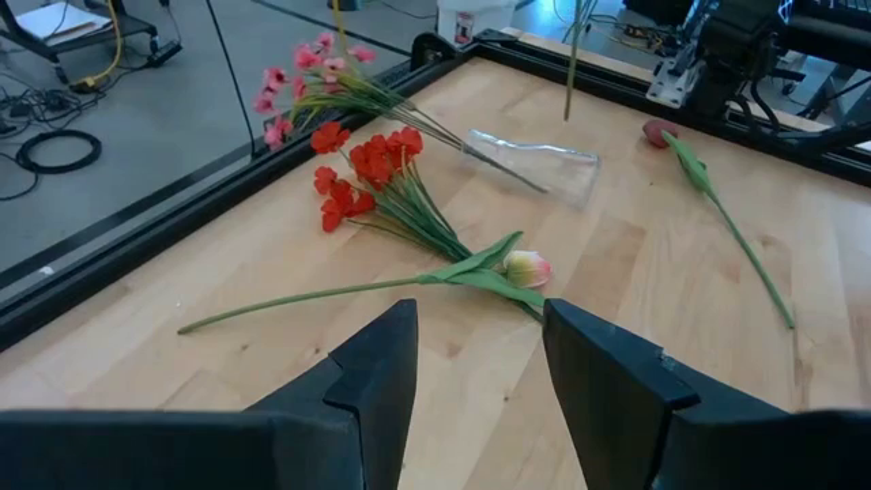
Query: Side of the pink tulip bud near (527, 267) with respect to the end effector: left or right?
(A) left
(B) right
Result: B
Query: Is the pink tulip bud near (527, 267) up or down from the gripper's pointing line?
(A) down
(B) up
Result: A
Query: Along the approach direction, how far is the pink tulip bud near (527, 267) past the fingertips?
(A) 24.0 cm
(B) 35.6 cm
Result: A
